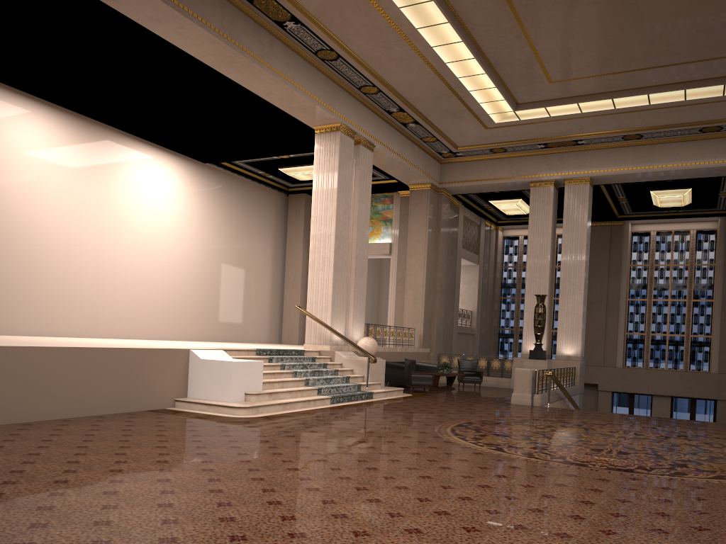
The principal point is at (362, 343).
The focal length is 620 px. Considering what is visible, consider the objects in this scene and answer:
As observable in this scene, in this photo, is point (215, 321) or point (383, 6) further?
point (215, 321)

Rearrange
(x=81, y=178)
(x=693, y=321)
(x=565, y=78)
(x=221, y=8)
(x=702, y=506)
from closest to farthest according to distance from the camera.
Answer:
1. (x=702, y=506)
2. (x=221, y=8)
3. (x=565, y=78)
4. (x=81, y=178)
5. (x=693, y=321)

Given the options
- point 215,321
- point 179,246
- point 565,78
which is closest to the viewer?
point 565,78

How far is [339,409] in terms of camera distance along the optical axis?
11.2m

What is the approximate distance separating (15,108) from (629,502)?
47.3ft

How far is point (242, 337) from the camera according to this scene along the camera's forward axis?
20.8 meters

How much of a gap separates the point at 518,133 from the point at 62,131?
1186 cm

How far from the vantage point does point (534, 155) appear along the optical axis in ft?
62.0

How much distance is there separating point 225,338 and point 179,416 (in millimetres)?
11131

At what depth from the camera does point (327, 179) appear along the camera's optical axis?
49.0 ft

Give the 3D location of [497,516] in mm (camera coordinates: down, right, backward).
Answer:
(1283, 999, -4646)

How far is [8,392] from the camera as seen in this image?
7709 mm

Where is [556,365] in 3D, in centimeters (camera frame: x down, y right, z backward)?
(65, 570, -1837)

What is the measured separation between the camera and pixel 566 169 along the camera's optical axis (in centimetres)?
1846

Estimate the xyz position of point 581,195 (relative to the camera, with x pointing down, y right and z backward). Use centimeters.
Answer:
(-436, 645, -1841)

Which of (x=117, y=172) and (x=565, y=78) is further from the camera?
(x=117, y=172)

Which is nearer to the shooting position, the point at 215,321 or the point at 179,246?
the point at 179,246

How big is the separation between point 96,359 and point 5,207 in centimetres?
691

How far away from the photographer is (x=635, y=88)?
1458cm

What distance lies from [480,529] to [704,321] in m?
22.6

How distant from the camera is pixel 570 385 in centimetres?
1783

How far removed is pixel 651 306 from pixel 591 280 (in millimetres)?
2432

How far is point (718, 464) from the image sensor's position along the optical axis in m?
7.43
